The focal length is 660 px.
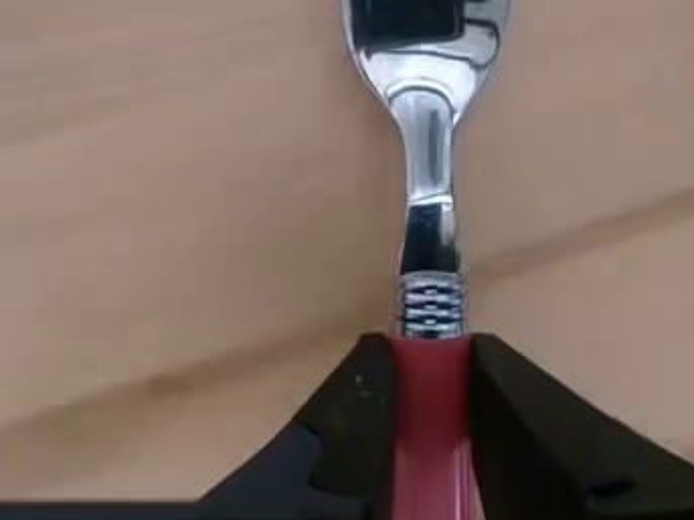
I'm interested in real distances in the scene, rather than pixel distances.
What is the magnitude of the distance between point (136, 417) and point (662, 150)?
120 millimetres

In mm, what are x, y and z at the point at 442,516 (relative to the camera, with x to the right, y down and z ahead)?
(15, 40, 101)

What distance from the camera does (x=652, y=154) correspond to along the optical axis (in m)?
0.133

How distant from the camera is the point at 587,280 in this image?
135 mm

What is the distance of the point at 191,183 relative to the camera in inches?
5.04

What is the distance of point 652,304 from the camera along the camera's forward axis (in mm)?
136

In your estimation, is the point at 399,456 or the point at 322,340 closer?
the point at 399,456

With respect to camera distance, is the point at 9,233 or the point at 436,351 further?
the point at 9,233

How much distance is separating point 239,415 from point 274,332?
18mm

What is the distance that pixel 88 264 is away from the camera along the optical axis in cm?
12.8

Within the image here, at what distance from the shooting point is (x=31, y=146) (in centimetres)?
12.5

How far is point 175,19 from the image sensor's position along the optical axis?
0.125m

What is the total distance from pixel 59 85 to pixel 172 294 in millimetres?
45

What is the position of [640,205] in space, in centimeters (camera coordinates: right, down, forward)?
(6.1, -1.1, 13.4)

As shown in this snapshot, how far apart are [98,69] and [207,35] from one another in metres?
0.022

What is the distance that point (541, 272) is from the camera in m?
0.134

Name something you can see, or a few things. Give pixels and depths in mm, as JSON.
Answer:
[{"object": "fork", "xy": [429, 9], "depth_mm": 115}]
